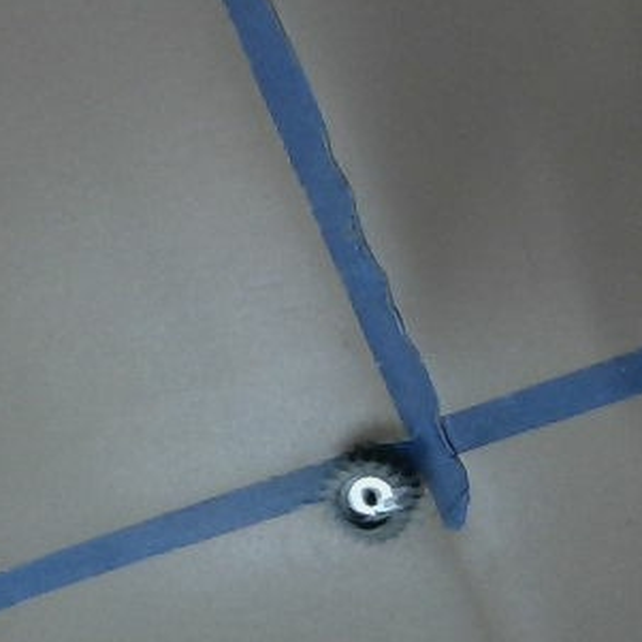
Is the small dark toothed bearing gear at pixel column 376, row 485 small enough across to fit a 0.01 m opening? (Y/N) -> N
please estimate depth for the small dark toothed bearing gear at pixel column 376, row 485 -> Around 9 in.
